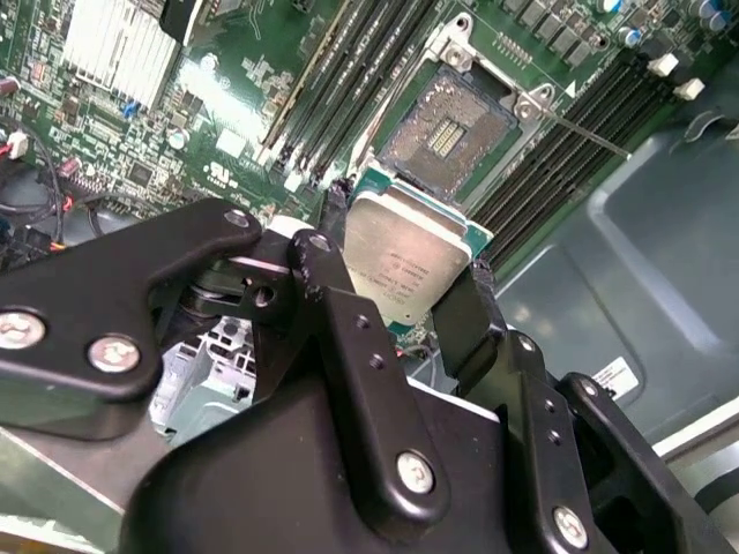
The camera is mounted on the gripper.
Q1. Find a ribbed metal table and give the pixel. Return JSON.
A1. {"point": null}

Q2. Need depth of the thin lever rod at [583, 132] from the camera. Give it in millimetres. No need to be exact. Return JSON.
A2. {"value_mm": 242}

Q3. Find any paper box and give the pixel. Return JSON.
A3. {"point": null}

